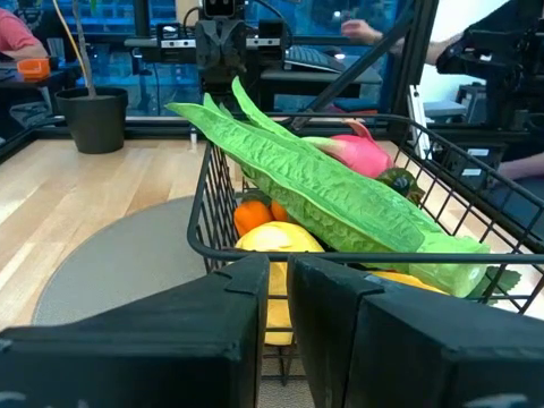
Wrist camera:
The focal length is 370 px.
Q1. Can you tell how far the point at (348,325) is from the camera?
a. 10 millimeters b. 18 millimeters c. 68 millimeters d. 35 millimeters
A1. c

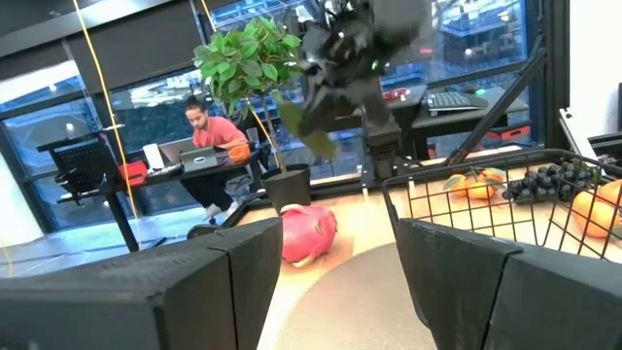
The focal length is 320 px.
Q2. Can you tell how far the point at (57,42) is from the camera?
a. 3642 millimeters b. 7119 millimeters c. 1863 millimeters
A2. a

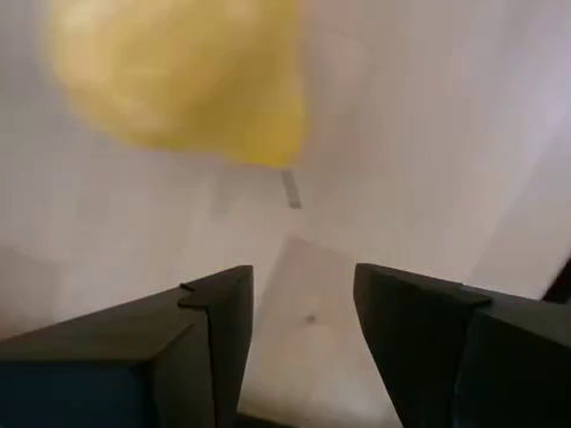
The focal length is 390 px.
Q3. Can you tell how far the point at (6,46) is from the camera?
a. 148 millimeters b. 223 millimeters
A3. a

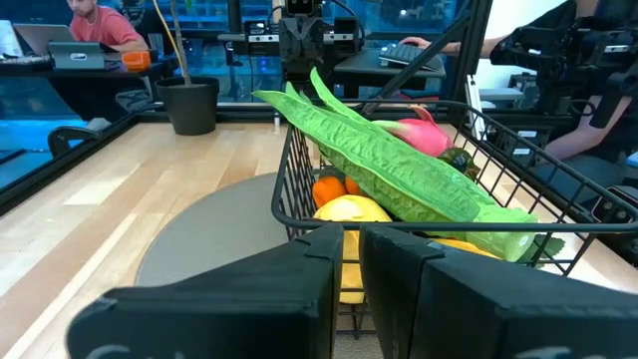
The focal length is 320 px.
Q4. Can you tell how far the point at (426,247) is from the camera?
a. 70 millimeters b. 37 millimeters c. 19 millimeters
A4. a

